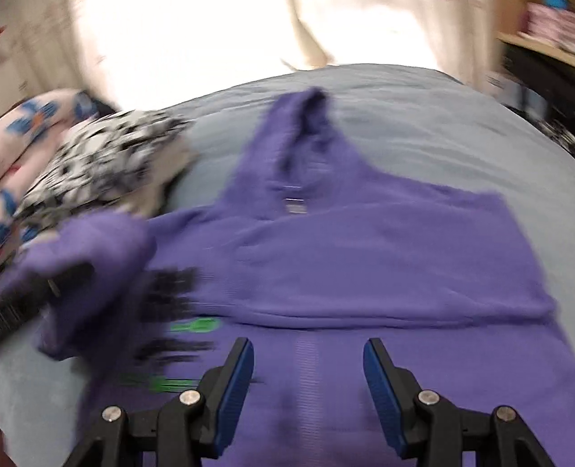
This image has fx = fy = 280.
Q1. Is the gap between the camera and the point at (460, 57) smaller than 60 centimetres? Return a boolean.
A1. False

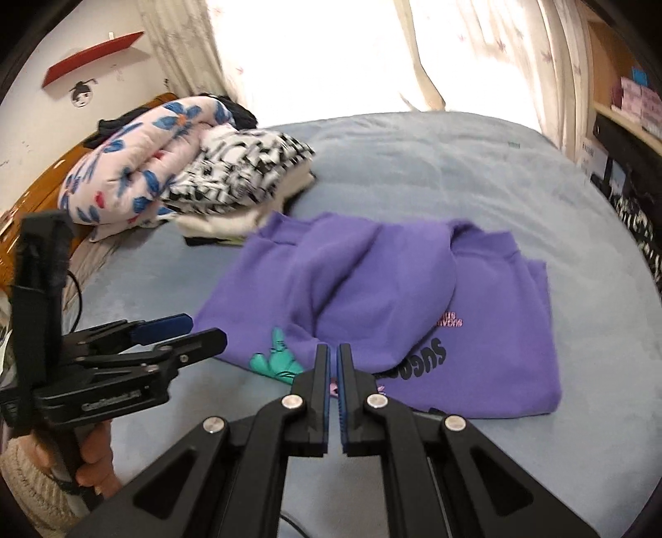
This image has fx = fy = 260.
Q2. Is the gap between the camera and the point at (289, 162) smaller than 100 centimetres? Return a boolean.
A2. True

